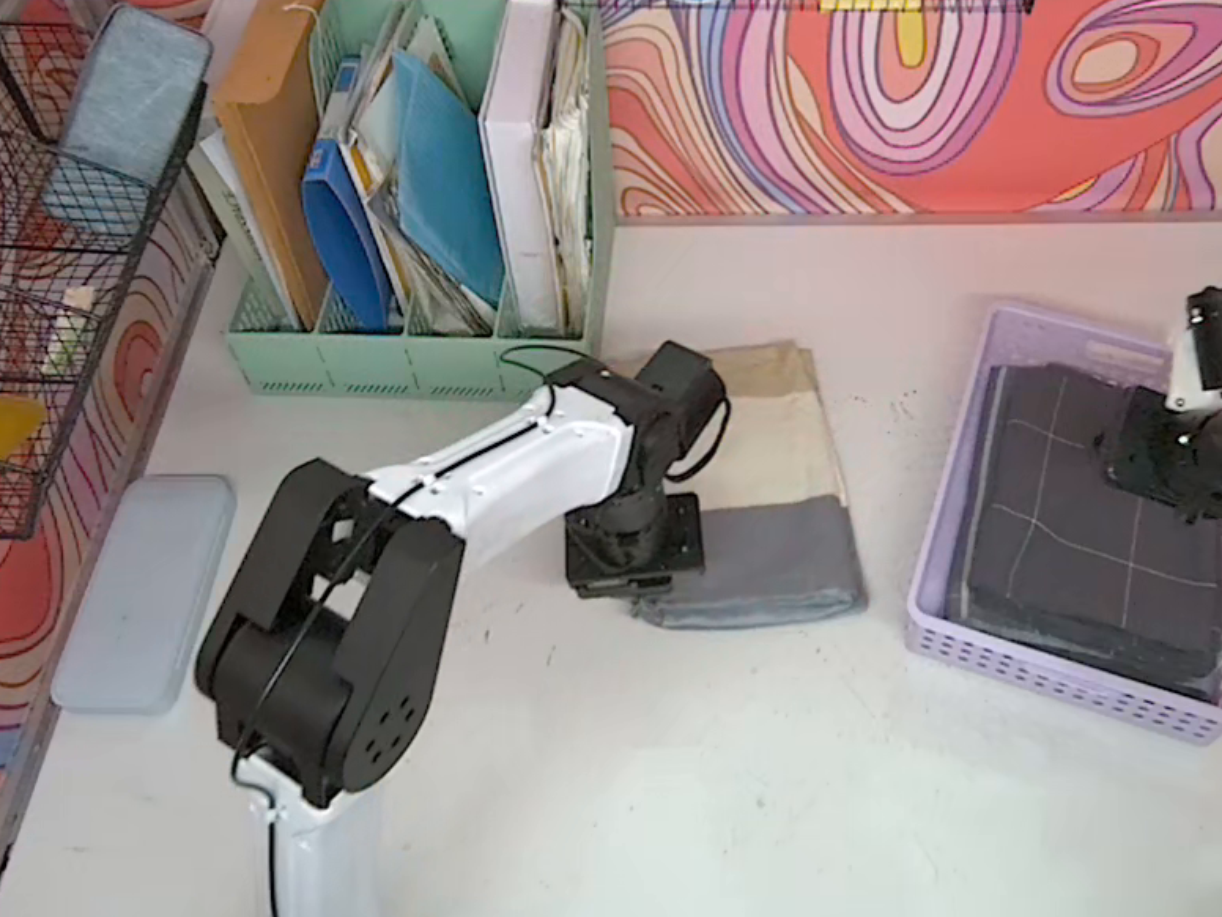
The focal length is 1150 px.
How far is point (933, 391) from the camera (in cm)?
109.2
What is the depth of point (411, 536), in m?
0.518
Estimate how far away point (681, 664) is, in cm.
91.7
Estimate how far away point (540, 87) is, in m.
0.960
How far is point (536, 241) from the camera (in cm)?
99.7
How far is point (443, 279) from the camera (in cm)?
100.0
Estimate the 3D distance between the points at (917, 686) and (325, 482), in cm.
54.6
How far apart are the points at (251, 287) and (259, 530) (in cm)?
59.3
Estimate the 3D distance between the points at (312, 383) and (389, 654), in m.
0.600
